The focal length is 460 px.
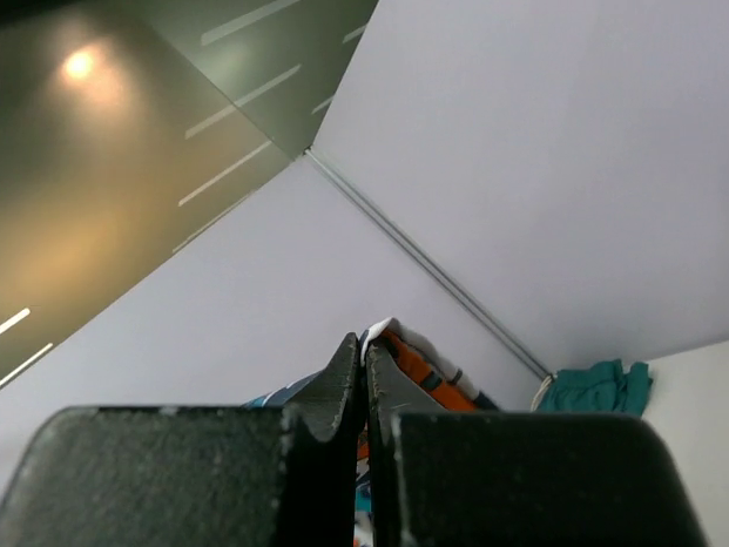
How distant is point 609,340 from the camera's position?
1043mm

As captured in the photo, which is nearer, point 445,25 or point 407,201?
point 445,25

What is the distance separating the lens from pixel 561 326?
1.101 m

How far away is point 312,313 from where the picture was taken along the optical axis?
3.482ft

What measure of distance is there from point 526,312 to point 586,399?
0.237 meters

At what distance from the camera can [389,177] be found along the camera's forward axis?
1104 millimetres

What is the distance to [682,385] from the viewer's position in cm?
88.0

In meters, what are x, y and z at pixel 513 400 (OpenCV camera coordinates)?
(0.382, 0.326, 1.184)

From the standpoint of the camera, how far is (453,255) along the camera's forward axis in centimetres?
115.2

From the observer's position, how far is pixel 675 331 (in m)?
0.930

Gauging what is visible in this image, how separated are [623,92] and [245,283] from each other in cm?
79.0

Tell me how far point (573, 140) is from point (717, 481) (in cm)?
57.8

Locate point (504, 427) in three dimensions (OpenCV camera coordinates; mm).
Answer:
(12, 13, 38)

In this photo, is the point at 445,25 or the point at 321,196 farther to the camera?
the point at 321,196

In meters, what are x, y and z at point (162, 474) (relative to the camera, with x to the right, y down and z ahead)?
(-0.016, 0.016, 0.037)

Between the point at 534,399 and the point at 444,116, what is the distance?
0.755m

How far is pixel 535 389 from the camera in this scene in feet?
4.013

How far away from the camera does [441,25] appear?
2.605 ft

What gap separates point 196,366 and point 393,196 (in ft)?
1.941

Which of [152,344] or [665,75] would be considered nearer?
[665,75]

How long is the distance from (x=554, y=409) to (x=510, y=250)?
15.32 inches
